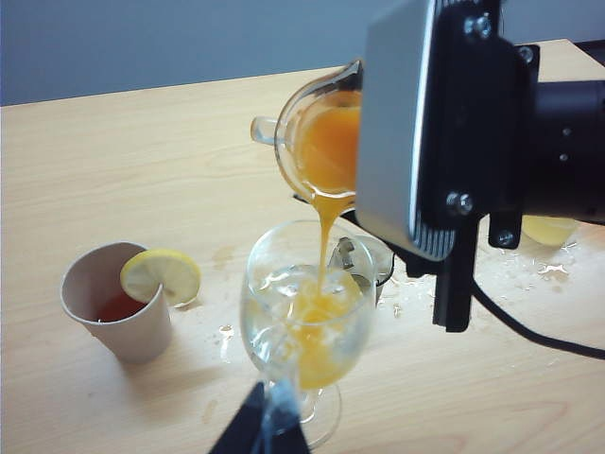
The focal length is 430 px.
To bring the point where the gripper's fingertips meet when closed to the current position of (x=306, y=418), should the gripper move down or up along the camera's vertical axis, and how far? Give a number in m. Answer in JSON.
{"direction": "down", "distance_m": 0.120}

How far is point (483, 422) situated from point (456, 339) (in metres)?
0.075

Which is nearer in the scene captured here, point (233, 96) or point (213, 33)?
point (233, 96)

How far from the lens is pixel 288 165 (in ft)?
0.692

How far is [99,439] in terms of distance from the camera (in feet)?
1.122

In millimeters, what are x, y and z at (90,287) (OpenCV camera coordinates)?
(-182, 49, 357)

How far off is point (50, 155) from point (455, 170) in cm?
57.5

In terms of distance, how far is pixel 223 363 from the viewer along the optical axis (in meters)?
0.386

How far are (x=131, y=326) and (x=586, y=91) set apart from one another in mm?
310

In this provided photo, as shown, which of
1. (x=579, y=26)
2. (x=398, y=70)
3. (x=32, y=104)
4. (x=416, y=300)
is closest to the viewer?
(x=398, y=70)

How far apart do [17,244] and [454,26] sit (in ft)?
1.632

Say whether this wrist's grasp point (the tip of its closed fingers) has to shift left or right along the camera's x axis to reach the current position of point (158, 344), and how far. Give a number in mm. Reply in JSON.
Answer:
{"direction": "left", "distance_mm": 122}

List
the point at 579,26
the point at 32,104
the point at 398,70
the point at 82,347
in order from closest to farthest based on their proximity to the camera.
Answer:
the point at 398,70
the point at 82,347
the point at 32,104
the point at 579,26

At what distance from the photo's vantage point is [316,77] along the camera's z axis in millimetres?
699

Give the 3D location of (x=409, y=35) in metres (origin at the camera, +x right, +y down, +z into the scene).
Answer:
(0.027, -0.052, 0.117)

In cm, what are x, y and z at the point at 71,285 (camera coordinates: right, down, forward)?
(-18.5, 4.4, 33.4)

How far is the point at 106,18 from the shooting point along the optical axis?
1.517 meters

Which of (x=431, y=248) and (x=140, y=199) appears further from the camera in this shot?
(x=140, y=199)

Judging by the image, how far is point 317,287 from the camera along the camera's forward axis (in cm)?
24.4

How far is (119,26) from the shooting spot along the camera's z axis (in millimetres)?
1550

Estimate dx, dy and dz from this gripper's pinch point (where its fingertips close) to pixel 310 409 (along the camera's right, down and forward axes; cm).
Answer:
(0.9, 11.4, 26.7)

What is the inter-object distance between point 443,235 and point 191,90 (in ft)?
2.020

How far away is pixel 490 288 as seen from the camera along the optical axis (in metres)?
0.452

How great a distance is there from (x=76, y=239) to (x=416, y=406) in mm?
384

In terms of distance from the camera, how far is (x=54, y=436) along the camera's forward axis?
34.1cm

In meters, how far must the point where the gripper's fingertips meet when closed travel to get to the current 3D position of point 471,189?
0.080
